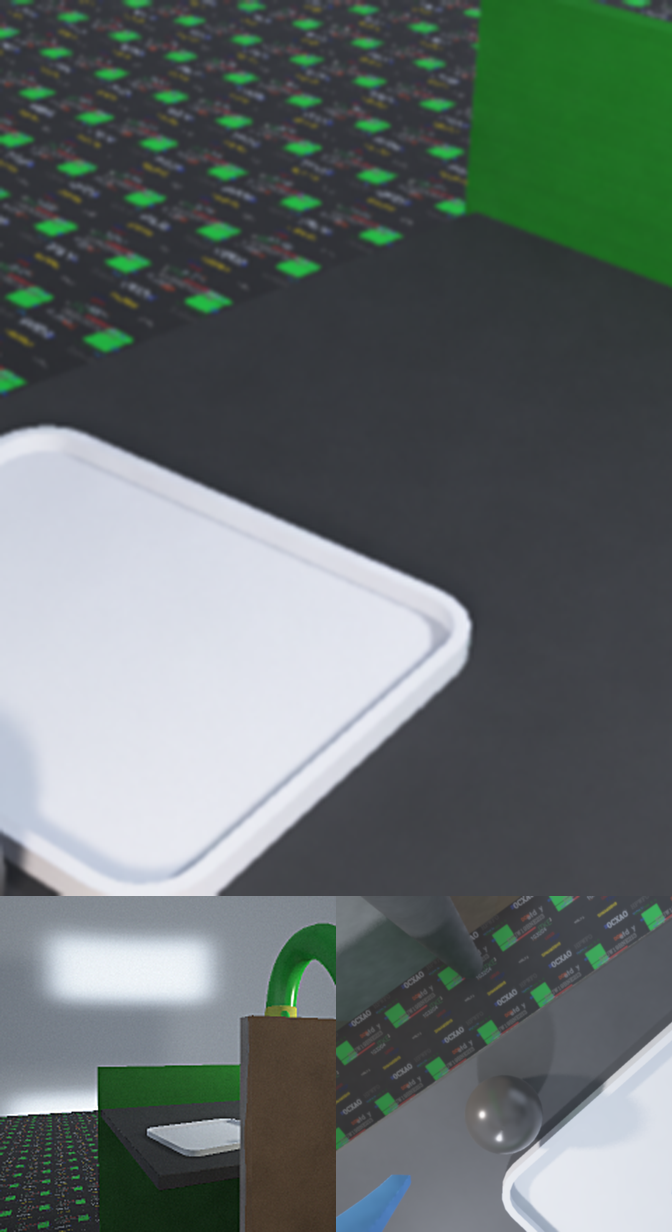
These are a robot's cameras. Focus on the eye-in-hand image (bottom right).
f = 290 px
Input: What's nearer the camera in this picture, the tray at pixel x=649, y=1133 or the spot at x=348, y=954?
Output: the tray at pixel x=649, y=1133
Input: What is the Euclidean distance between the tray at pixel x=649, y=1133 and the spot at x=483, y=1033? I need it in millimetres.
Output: 725 mm
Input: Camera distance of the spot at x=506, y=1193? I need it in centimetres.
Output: 28.5 cm
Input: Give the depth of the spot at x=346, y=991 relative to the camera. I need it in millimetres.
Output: 749 mm
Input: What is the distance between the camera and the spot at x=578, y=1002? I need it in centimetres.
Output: 26.9 cm
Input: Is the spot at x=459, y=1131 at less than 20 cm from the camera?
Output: no
